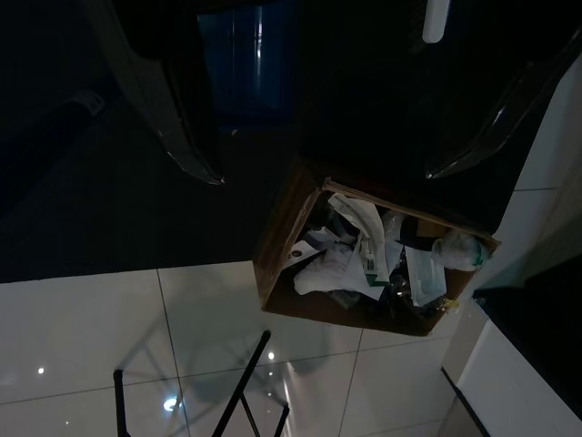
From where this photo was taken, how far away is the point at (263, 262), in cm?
approx. 71.9 cm
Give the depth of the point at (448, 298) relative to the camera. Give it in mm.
approx. 786 mm
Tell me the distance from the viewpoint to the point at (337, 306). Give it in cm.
approx. 77.3 cm
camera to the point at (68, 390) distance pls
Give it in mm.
approx. 924 mm
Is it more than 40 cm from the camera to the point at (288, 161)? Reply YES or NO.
YES
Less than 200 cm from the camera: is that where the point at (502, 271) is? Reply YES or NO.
YES
